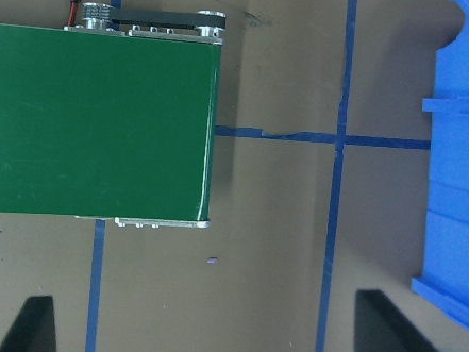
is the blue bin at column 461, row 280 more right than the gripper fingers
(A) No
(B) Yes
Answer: B
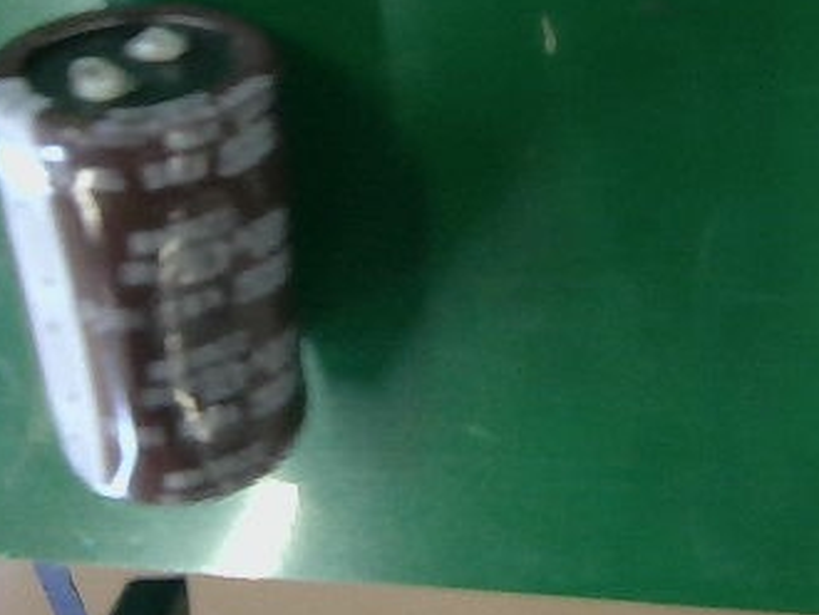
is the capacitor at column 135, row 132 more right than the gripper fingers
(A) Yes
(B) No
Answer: B
